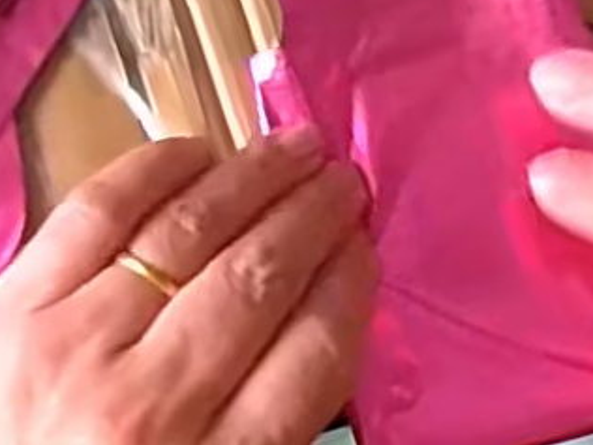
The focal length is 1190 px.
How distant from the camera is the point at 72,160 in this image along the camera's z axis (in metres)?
0.291

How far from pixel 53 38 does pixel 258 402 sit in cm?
11.4

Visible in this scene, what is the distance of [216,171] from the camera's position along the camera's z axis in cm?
26.0

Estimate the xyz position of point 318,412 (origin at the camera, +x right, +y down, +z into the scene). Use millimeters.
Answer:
(4, 39, 243)

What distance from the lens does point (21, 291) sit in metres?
0.248

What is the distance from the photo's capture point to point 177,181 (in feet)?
0.831

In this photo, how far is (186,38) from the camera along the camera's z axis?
29.6cm

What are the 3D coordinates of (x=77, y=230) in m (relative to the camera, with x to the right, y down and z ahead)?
(-0.045, 0.002, 0.245)

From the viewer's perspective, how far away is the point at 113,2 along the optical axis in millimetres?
298

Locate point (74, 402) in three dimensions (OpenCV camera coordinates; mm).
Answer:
(-44, 35, 234)

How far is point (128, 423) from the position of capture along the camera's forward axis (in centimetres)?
22.9

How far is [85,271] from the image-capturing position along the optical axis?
244mm

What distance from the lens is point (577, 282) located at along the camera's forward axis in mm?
280

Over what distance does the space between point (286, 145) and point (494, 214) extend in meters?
0.054
